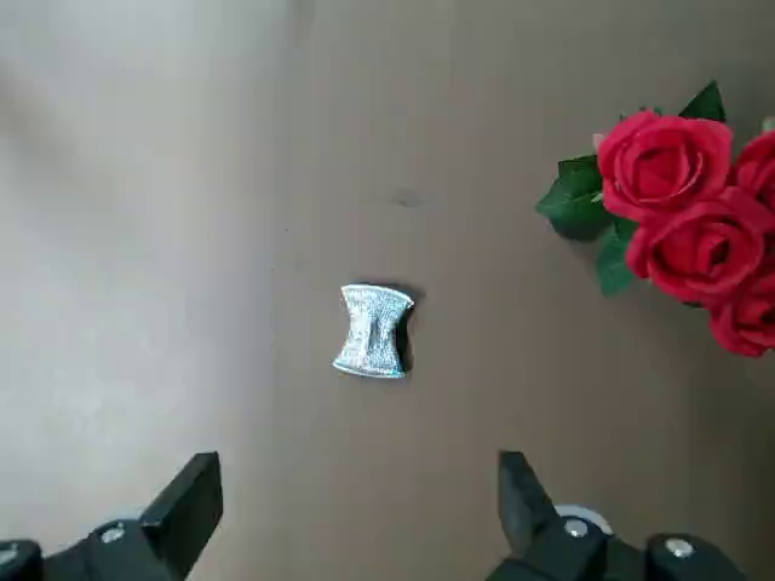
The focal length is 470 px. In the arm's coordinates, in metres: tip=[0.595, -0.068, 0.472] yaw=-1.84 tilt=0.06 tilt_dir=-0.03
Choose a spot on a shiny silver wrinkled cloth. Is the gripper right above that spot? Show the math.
Shiny silver wrinkled cloth: pixel (378, 308)
Spot straight below the gripper: (389, 316)
Error right in the picture ≈ -0.013 m
Error up in the picture ≈ 0.011 m
Picture right, in the arm's axes = (cos(yaw), sin(yaw)) = (cos(-1.84), sin(-1.84)) = (-0.266, -0.964)
Picture up, in the arm's axes = (-sin(yaw), cos(yaw)) = (0.964, -0.266)
Move = error right × picture right + error up × picture up = -0.013 × (-0.266, -0.964) + 0.011 × (0.964, -0.266) = (0.014, 0.010) m
Target = tip + move = (0.595, -0.068) + (0.014, 0.010) = (0.609, -0.058) m
Distance to move = √(0.014² + 0.010²) = 0.017 m
Lined up (within 0.02 m)? 0.017 < 0.02, so yes
